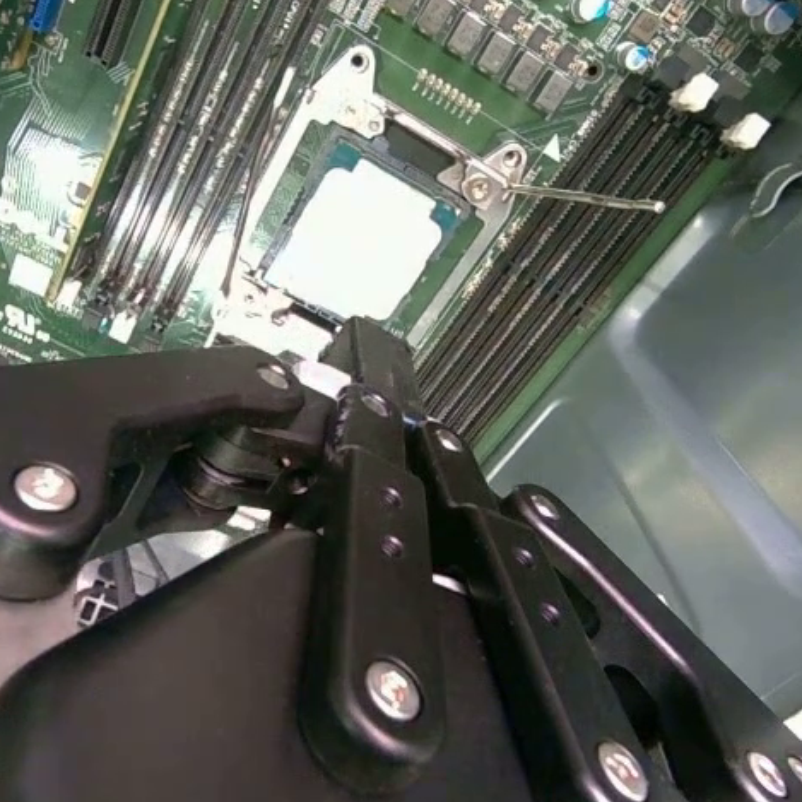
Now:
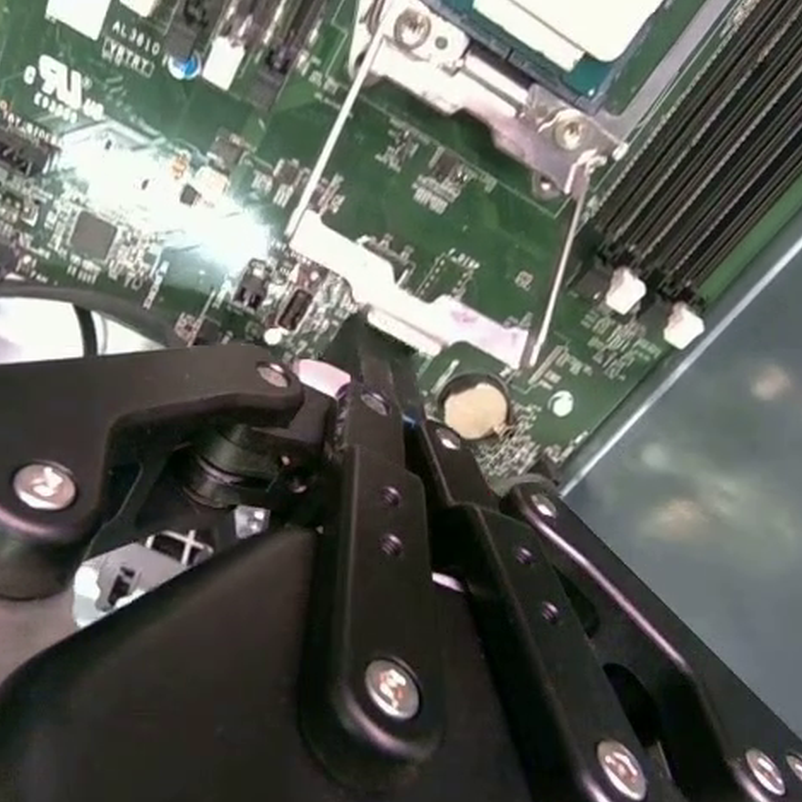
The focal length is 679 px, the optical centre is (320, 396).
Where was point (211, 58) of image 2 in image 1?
[114, 326]
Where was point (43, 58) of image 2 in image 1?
[8, 306]
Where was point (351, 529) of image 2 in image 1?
on the gripper
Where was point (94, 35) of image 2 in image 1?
[42, 293]
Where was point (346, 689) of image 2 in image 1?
on the gripper
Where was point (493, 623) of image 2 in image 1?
on the gripper
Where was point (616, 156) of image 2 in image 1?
hidden
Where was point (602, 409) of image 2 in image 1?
hidden
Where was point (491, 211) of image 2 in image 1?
hidden
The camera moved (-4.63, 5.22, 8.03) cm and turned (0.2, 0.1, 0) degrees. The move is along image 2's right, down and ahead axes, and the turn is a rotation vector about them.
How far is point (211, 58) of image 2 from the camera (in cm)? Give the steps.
Same point in image 1: (114, 326)
Lens distortion: small
With the camera's turn undone = (114, 326) rotated by (-0.2, -0.1, 0) degrees = (113, 328)
Shift in y = 328 − 58 = 270 px
Pixels from centre = 328 − 396 = -68 px
Depth = (focal length × move down − pixels from centre × move ahead) / shift = (679 × 5.22 − (-68) × 8.03) / 270 = (3544.38 − (-546.04)) / 270 = 4090.42 / 270 = 15.1 cm
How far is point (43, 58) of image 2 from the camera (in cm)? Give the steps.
Same point in image 1: (8, 306)
Lens distortion: small
With the camera's turn undone = (8, 306) rotated by (-0.2, -0.1, 0) degrees = (7, 308)
Shift in y = 308 − 58 = 250 px
Pixels from centre = 308 − 396 = -88 px
Depth = (focal length × move down − pixels from centre × move ahead) / shift = (679 × 5.22 − (-88) × 8.03) / 250 = (3544.38 − (-706.64)) / 250 = 4251.02 / 250 = 17.0 cm
